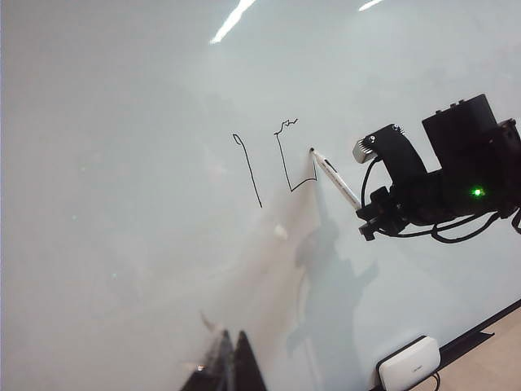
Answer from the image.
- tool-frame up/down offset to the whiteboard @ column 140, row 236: Down by 210 mm.
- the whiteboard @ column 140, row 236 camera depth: 498 mm.
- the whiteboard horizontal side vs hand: Left.
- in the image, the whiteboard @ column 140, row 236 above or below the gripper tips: Above.
